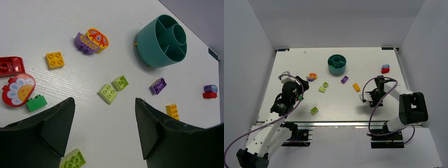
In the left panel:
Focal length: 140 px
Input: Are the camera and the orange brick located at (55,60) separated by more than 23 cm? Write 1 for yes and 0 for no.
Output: 1
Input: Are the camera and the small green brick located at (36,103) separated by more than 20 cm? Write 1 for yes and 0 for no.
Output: 1
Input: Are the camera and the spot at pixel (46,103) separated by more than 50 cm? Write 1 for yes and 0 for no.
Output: 0
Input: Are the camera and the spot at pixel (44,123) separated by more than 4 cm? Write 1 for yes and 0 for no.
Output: 1
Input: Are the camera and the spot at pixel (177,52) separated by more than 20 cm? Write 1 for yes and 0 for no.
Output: 1
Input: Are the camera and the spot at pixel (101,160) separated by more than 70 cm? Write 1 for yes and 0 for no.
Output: 0
